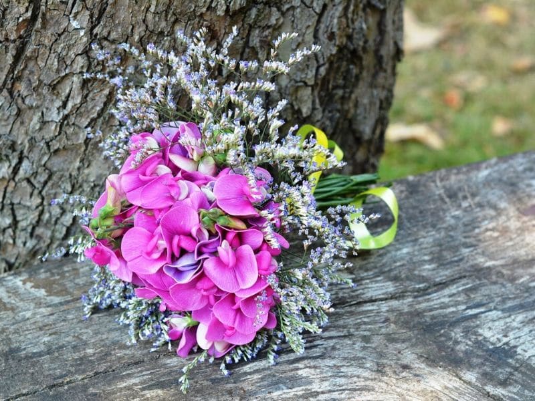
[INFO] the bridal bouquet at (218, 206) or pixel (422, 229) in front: the bridal bouquet at (218, 206)
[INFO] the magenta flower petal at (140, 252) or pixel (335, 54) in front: the magenta flower petal at (140, 252)
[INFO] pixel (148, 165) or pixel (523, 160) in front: pixel (148, 165)
